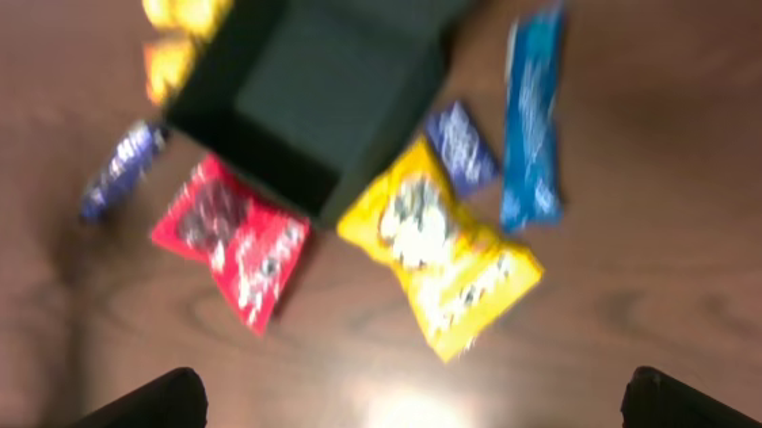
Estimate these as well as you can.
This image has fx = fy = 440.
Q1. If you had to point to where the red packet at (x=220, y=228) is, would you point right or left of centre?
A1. Left

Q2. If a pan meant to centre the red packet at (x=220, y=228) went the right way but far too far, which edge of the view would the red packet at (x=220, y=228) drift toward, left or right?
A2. Right

